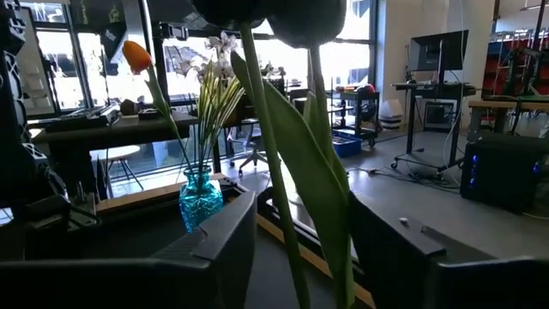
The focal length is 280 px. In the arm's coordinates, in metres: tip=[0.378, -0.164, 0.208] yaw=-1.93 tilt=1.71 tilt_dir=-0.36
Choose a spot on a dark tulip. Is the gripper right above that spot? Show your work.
Dark tulip: pixel (305, 21)
Spot straight below the gripper: (306, 201)
Error right in the image ≈ 0.002 m
Error up in the image ≈ 0.019 m
Image right, in the arm's axes = (cos(yaw), sin(yaw)) = (cos(-1.93), sin(-1.93)) = (-0.352, -0.936)
Image up, in the arm's axes = (-sin(yaw), cos(yaw)) = (0.936, -0.352)
Move = error right · image right + error up · image up = 0.002 · (-0.352, -0.936) + 0.019 · (0.936, -0.352) = (0.017, -0.009) m
Target = tip + move = (0.378, -0.164) + (0.017, -0.009) = (0.395, -0.173) m
Length of the move = √(0.017² + (-0.009)²) = 0.019 m
Lined up (within 0.02 m)? 0.019 < 0.02, so yes
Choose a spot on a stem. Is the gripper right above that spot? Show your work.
Stem: pixel (258, 91)
Spot straight below the gripper: (306, 201)
Error right in the image ≈ -0.018 m
Error up in the image ≈ 0.007 m
Image right, in the arm's axes = (cos(yaw), sin(yaw)) = (cos(-1.93), sin(-1.93)) = (-0.352, -0.936)
Image up, in the arm's axes = (-sin(yaw), cos(yaw)) = (0.936, -0.352)
Move = error right · image right + error up · image up = -0.018 · (-0.352, -0.936) + 0.007 · (0.936, -0.352) = (0.013, 0.014) m
Target = tip + move = (0.378, -0.164) + (0.013, 0.014) = (0.391, -0.150) m
Length of the move = √(0.013² + 0.014²) = 0.019 m
Lined up (within 0.02 m)? 0.019 < 0.02, so yes
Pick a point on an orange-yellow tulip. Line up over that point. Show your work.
Orange-yellow tulip: pixel (135, 55)
Spot straight below the gripper: (306, 201)
Error right in the image ≈ -0.218 m
Error up in the image ≈ 0.322 m
Image right, in the arm's axes = (cos(yaw), sin(yaw)) = (cos(-1.93), sin(-1.93)) = (-0.352, -0.936)
Image up, in the arm's axes = (-sin(yaw), cos(yaw)) = (0.936, -0.352)
Move = error right · image right + error up · image up = -0.218 · (-0.352, -0.936) + 0.322 · (0.936, -0.352) = (0.378, 0.091) m
Target = tip + move = (0.378, -0.164) + (0.378, 0.091) = (0.756, -0.073) m
Length of the move = √(0.378² + 0.091²) = 0.389 m
Already lined up (within 0.02 m)? 0.389 ≥ 0.02, so no
